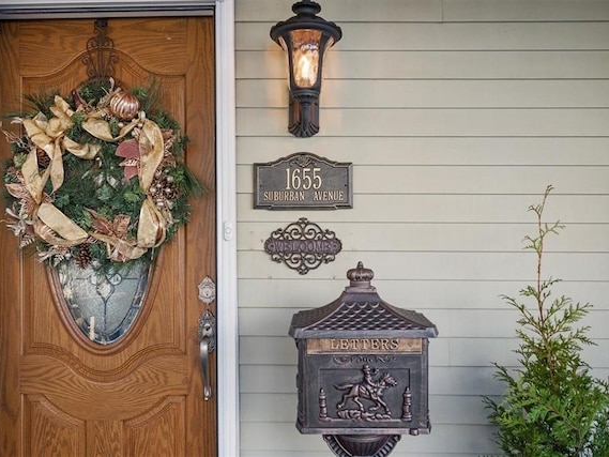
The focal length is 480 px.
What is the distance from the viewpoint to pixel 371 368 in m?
1.40

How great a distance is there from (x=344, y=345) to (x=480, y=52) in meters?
1.20

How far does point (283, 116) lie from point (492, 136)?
0.78 m

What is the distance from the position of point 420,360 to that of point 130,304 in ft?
3.59

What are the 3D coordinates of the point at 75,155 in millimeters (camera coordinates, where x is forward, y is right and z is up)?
(1723, -827, 263)

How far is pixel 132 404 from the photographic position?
5.92 feet

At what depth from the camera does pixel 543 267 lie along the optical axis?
5.81ft

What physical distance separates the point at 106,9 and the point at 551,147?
175cm

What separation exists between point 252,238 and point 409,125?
28.3 inches

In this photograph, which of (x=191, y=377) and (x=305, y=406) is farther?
(x=191, y=377)

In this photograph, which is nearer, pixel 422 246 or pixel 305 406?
pixel 305 406

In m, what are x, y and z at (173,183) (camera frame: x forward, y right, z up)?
(1.75, -0.48, 0.16)

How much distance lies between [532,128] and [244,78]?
1087 millimetres

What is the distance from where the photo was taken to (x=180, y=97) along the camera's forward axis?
1.83 meters

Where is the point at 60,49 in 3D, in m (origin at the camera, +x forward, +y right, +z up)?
(1.84, -0.94, 0.69)

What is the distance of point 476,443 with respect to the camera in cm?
178

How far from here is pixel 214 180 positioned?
1817mm

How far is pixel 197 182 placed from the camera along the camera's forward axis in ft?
5.82

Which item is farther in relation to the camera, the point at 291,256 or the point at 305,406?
the point at 291,256

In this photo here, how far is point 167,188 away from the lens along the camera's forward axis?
1.75m

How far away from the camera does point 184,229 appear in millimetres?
1825
